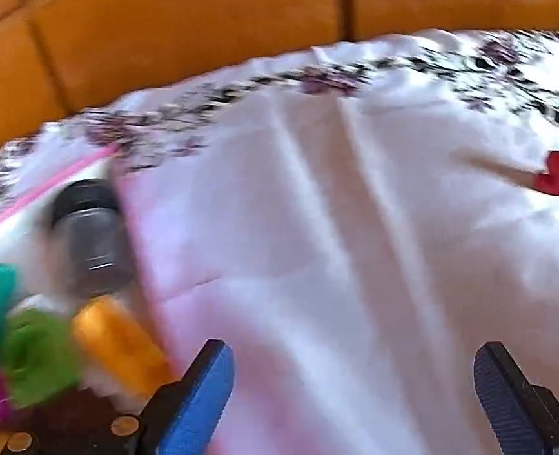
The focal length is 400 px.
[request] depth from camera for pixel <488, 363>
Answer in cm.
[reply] 9.3
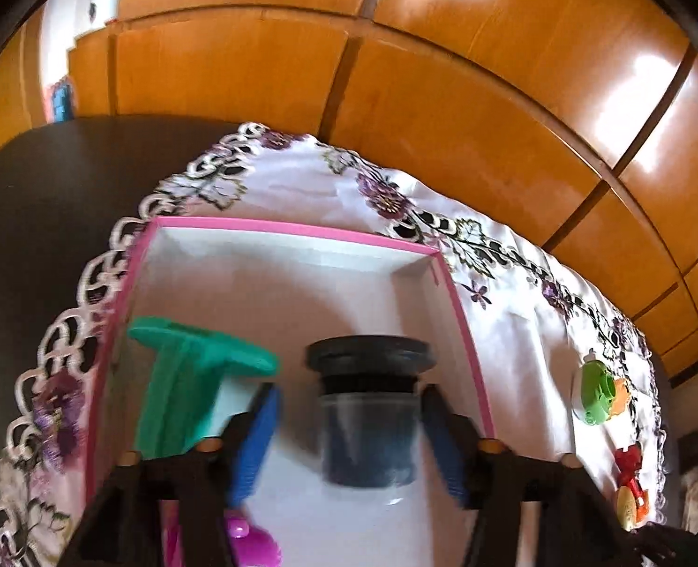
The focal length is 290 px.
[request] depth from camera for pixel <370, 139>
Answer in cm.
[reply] 33.1
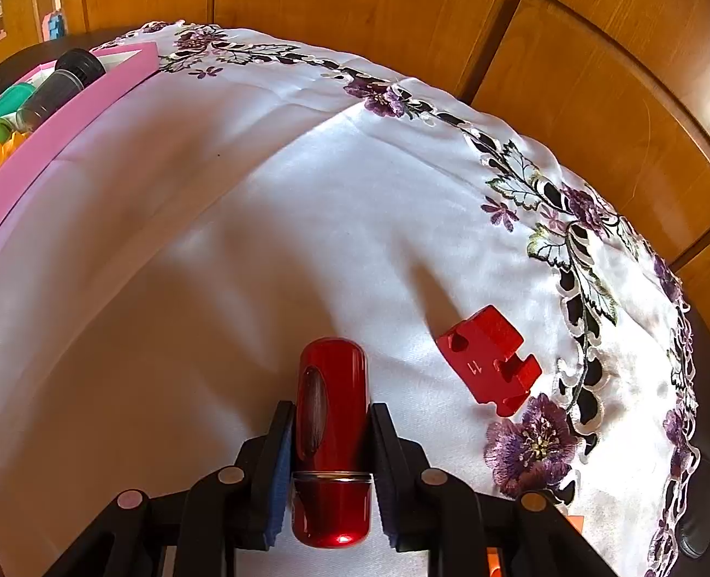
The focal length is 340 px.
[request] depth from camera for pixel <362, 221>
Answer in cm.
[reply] 17.2
